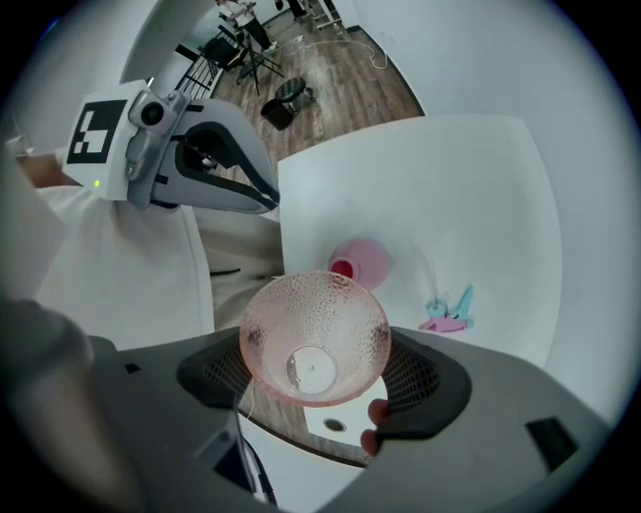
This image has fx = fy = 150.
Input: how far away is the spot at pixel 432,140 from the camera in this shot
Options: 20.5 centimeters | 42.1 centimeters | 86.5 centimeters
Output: 20.5 centimeters
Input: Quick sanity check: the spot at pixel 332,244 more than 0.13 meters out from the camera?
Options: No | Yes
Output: Yes
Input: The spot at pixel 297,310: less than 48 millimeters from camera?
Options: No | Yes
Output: No
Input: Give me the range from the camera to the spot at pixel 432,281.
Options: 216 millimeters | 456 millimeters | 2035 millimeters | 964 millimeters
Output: 216 millimeters
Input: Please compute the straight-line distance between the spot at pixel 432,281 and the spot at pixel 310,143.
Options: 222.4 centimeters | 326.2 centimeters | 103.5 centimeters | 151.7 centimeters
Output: 151.7 centimeters
